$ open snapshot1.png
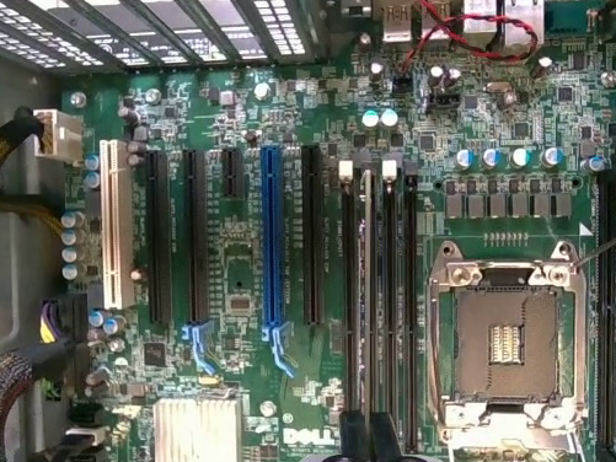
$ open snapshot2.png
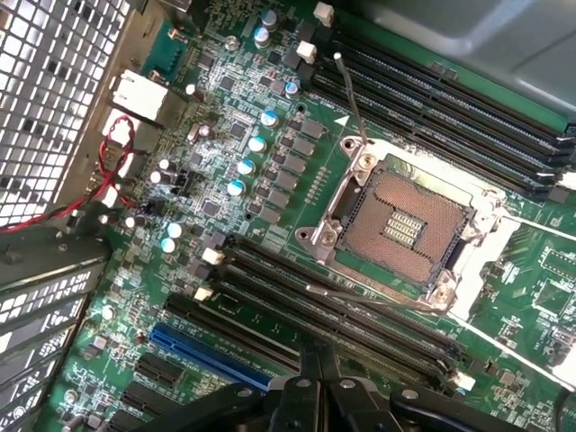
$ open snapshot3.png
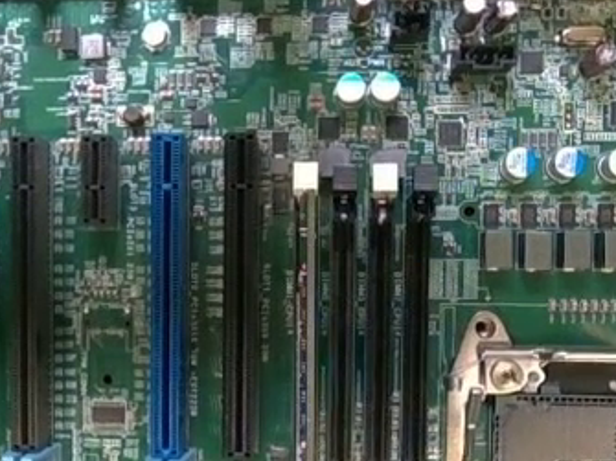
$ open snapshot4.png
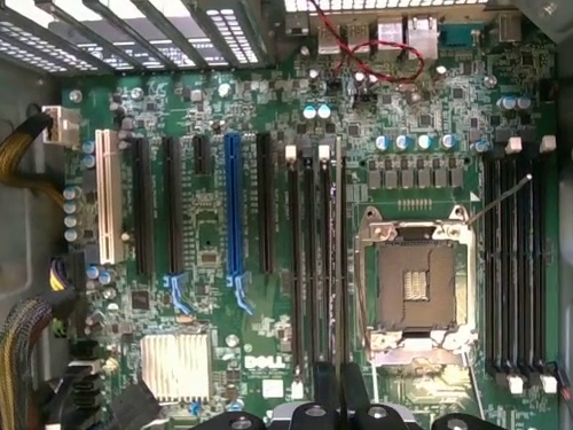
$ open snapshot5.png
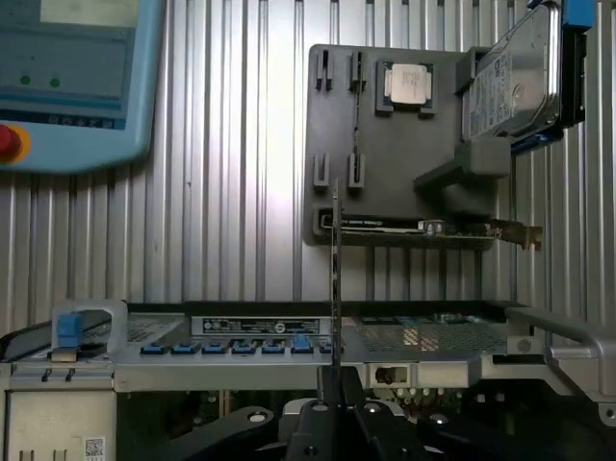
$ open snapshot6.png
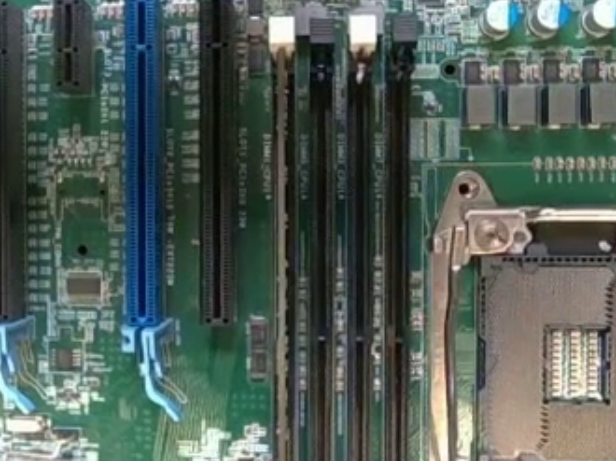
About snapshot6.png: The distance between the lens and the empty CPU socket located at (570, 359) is 20.8 cm.
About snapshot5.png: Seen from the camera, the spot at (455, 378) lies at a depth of 24.1 cm.
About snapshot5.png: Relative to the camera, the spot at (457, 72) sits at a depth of 40.6 cm.
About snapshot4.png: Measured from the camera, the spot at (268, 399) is 30.5 cm away.
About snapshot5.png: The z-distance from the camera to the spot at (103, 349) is 25.7 cm.
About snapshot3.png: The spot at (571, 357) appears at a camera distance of 20.1 cm.
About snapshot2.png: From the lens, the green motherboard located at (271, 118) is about 18.8 cm away.
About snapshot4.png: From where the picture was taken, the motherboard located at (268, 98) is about 29.4 cm away.
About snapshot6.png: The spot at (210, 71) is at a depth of 19.6 cm.
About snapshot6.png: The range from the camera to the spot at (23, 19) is 20.3 cm.
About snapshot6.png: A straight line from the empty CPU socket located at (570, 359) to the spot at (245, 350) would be 8.8 cm long.
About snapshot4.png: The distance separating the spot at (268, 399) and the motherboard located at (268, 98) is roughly 20.0 cm.
